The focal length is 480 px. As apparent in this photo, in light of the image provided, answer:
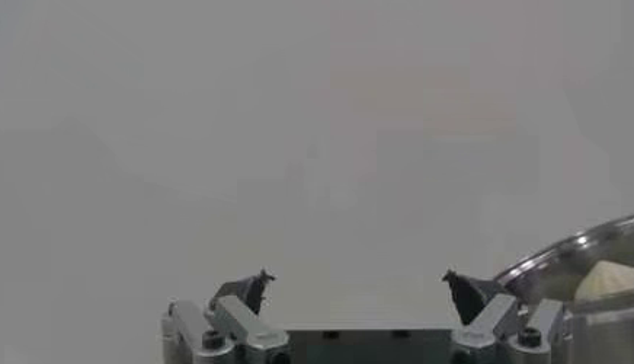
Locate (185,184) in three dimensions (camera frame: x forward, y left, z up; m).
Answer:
(0.673, 0.182, -0.003)

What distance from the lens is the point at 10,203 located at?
0.657 metres

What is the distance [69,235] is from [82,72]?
0.224 meters

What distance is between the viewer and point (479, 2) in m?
0.743

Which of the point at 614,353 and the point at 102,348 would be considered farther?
the point at 102,348

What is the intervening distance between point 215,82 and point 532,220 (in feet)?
1.698

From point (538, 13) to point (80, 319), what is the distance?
0.818 m

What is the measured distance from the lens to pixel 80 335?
65.7 centimetres

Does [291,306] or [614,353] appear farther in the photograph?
[291,306]

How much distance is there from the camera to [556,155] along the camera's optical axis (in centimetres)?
74.2

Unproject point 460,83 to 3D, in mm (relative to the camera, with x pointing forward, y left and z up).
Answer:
(737, -223, 152)

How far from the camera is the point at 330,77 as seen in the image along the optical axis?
2.315 feet

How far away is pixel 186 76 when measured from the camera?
0.679m

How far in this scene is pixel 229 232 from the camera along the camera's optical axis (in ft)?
2.211

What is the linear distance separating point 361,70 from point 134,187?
36.5 centimetres

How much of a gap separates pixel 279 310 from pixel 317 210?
0.493 feet

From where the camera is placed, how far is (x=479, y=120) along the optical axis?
2.415ft

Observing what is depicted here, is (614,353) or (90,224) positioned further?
(90,224)

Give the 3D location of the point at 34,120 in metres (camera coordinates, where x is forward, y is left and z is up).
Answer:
(0.662, 0.387, 0.084)

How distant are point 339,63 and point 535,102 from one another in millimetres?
319

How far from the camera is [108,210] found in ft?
2.181
